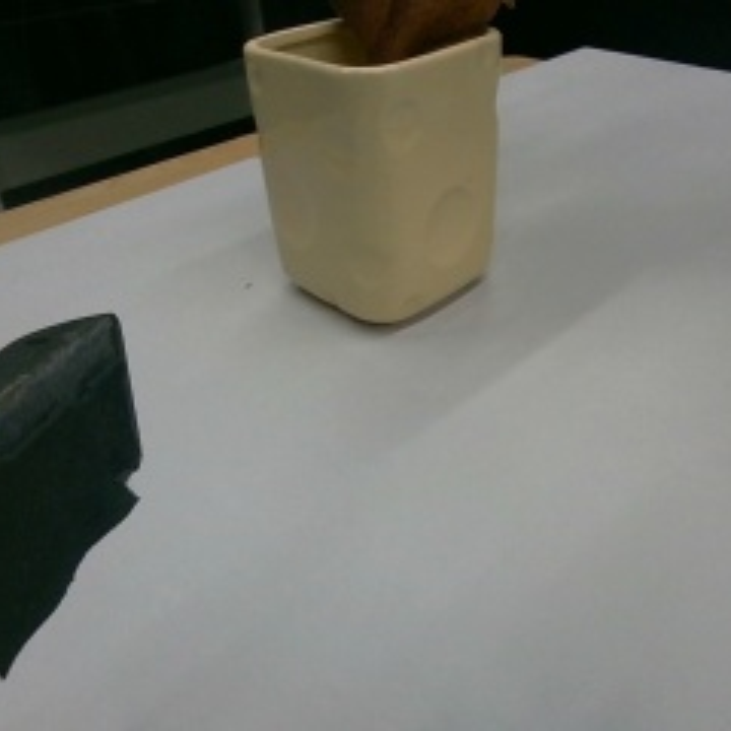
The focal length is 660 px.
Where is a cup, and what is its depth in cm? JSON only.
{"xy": [382, 169], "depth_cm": 24.0}
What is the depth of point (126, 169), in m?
1.634
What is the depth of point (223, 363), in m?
0.276
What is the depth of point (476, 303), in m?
0.308
